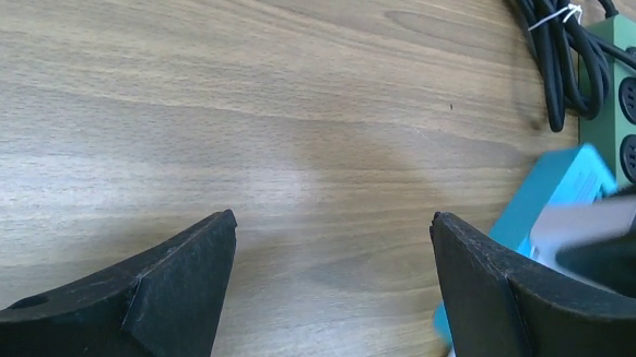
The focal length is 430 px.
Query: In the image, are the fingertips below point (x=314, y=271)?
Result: No.
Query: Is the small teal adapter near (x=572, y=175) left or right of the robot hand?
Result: Right.
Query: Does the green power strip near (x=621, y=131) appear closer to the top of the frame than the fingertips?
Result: Yes.
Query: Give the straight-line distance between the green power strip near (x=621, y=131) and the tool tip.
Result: 25.4 cm.
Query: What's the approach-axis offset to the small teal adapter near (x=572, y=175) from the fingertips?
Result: 8.5 cm.
